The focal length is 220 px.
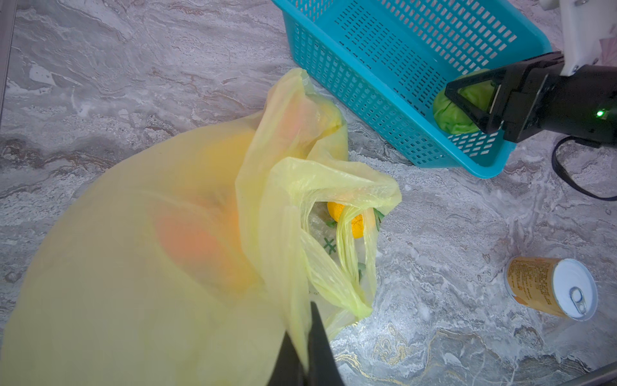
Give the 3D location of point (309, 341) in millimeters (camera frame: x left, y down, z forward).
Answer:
(-1, 46, 71)

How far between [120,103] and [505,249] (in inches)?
24.49

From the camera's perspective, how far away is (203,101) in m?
0.317

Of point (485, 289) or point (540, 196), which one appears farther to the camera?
point (540, 196)

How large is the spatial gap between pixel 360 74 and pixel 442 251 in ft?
0.905

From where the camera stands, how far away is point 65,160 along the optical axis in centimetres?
27.0

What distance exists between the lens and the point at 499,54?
35.1 cm

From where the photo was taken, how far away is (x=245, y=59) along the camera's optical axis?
34.2cm

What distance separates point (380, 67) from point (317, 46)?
159 mm

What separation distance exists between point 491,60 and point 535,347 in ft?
1.421

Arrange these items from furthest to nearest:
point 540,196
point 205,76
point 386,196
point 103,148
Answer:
point 540,196 > point 205,76 > point 103,148 > point 386,196

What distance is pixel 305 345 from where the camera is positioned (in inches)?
2.74

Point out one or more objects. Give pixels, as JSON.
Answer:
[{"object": "plastic bag", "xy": [150, 267]}]

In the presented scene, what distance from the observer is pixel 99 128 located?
0.284 m

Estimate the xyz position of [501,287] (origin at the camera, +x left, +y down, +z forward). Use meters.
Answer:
(-0.312, 0.146, 0.345)

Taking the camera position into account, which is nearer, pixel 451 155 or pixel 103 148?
pixel 451 155

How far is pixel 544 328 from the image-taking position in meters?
0.344

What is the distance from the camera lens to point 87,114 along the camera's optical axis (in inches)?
11.23
